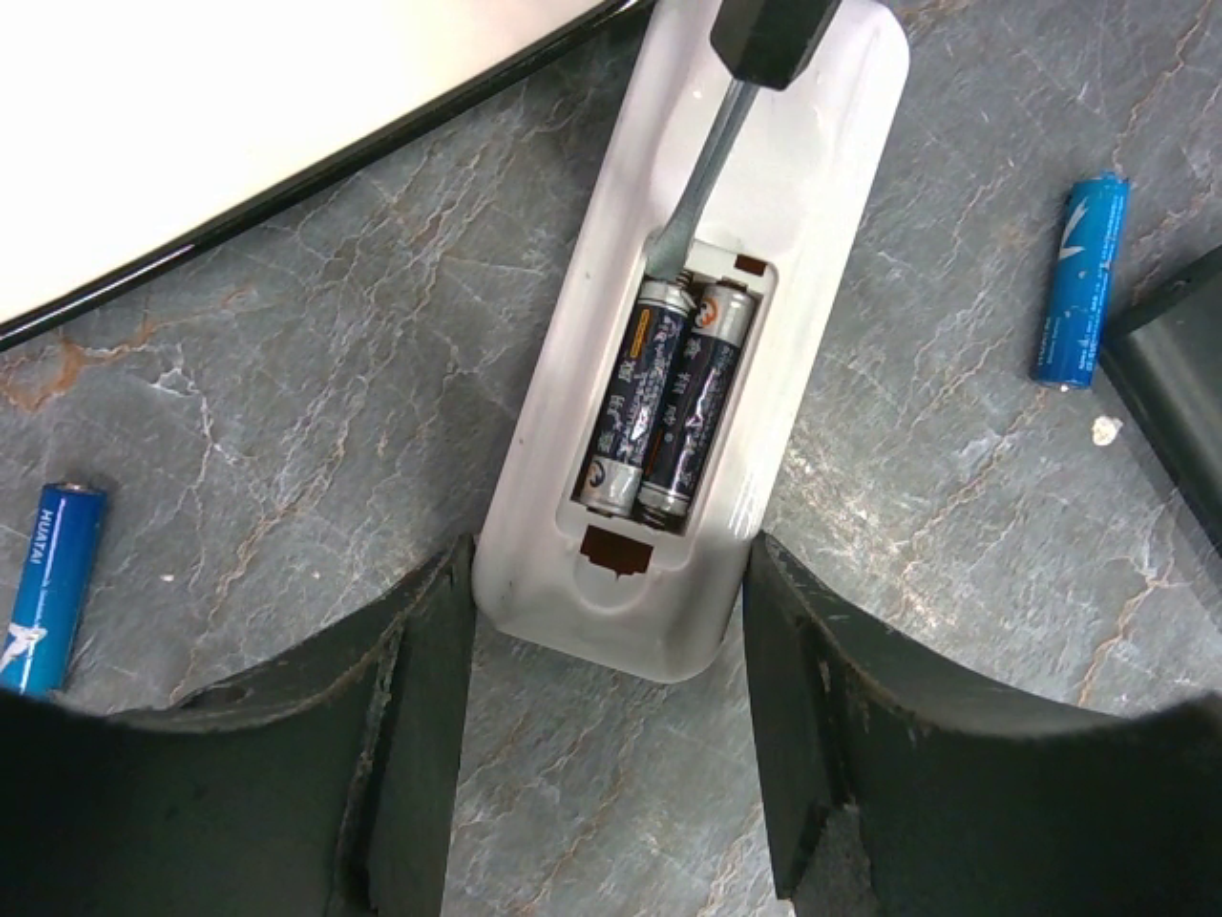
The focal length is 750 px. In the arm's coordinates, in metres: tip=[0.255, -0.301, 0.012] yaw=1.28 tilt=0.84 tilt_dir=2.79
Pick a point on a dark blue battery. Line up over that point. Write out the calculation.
Dark blue battery: at (1096, 201)
Going straight down, the gripper lands at: (611, 558)
Gap right in the image ≈ 0.098 m
Gap up in the image ≈ 0.070 m
Image right, in the arm's axes = (cos(yaw), sin(yaw)) = (cos(1.28), sin(1.28)) = (0.287, 0.958)
Image up, in the arm's axes = (-sin(yaw), cos(yaw)) = (-0.958, 0.287)
Move = gap right · image right + gap up · image up = 0.098 · (0.287, 0.958) + 0.070 · (-0.958, 0.287) = (-0.039, 0.114) m
Goal = tip + move = (0.255, -0.301) + (-0.039, 0.114) = (0.216, -0.187) m
Length of the move = √((-0.039)² + 0.114²) = 0.120 m
Already lined up (within 0.02 m)? 0.120 ≥ 0.02, so no
